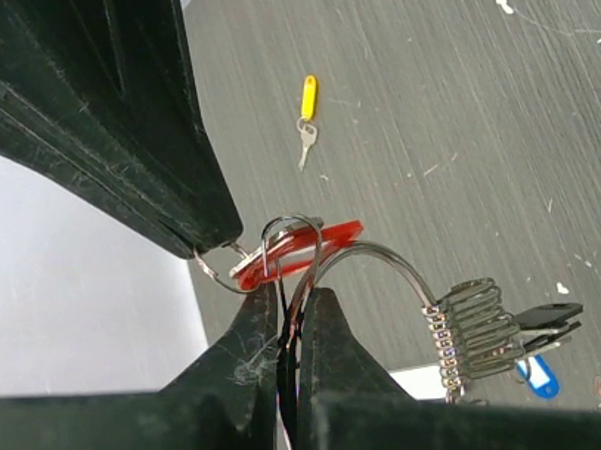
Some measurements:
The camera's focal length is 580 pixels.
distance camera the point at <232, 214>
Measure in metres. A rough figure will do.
0.13
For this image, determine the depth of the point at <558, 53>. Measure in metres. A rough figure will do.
0.43
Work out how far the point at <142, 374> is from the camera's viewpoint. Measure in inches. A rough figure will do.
30
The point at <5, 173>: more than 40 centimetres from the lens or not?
yes
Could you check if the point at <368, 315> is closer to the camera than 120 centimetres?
yes
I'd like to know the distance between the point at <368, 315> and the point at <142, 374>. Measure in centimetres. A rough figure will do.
35
